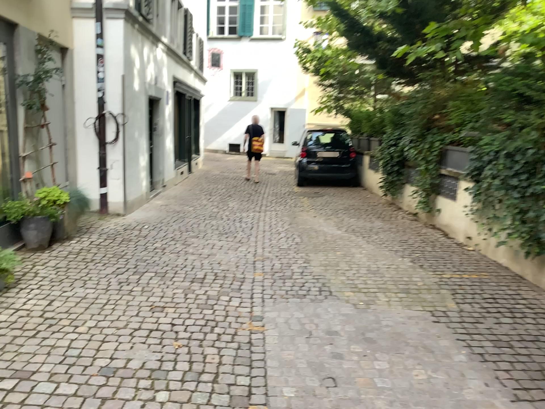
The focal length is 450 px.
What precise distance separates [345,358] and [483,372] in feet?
2.73

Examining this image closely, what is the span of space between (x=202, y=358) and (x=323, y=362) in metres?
0.76

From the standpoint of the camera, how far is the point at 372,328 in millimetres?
3346

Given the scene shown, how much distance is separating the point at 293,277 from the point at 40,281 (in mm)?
2293

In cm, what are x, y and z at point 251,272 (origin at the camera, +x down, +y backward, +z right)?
(68, -455, -17)

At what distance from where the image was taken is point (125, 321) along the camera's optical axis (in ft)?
10.7

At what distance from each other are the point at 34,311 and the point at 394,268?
3427 mm

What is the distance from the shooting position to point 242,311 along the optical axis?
359 centimetres

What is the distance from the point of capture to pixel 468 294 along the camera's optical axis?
4.13 metres

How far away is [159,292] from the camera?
3875 millimetres

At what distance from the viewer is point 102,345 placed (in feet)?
9.48

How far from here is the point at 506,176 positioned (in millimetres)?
4742

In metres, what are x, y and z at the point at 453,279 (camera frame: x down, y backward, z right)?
(0.75, -4.55, 1.87)

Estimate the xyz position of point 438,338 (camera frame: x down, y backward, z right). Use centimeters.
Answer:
(95, -319, 121)

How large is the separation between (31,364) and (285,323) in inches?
66.4

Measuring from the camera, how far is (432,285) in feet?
14.2

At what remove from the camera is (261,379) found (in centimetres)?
262
